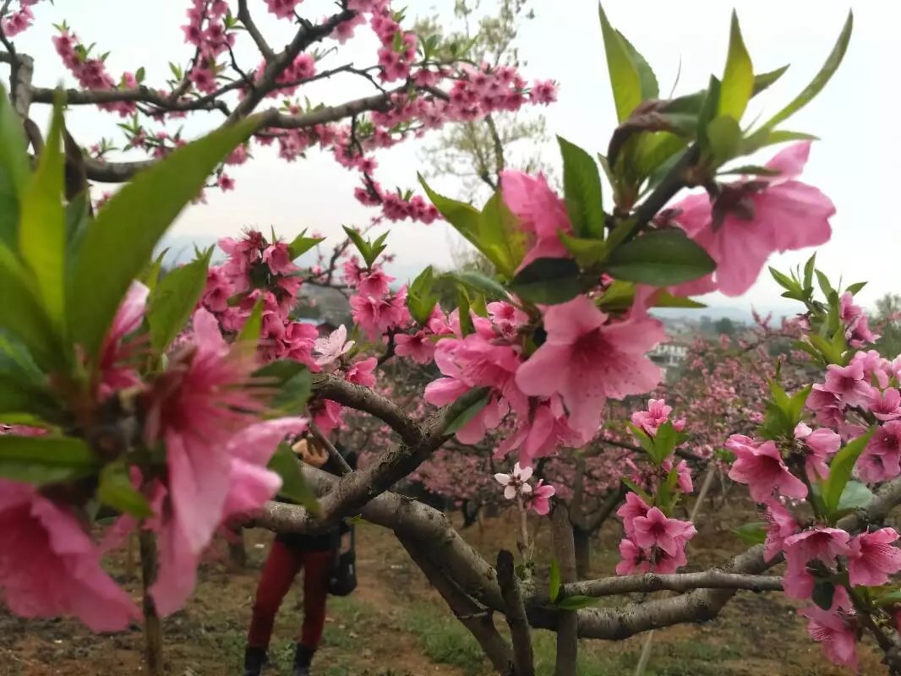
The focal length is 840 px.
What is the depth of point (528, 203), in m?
1.34
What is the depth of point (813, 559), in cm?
217.2
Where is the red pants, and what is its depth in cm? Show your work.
Location: (281, 586)
Edges: (264, 649), (309, 552)
Span in the image = sqrt((309 - 264)**2 + (649 - 552)**2) = 107 px
Physical span ~ 63.8 cm
Distance = focal length * physical span / span in the image = 840 * 63.8 / 107 = 500.9 cm
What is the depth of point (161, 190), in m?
1.11
